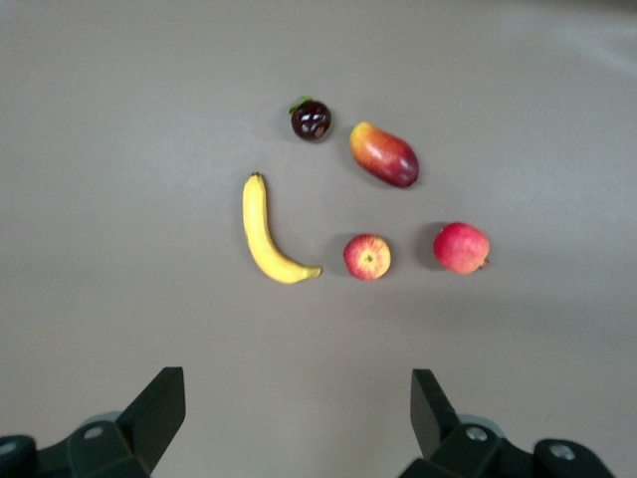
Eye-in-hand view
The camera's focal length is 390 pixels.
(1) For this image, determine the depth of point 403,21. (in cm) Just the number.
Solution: 59.5
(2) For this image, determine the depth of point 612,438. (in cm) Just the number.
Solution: 64.7
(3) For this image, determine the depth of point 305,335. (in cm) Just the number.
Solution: 65.7
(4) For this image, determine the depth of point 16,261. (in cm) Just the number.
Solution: 66.9
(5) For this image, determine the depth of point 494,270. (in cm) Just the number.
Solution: 62.8
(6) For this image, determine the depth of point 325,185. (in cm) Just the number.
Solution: 62.9
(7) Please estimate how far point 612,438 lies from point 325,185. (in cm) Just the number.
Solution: 64.3
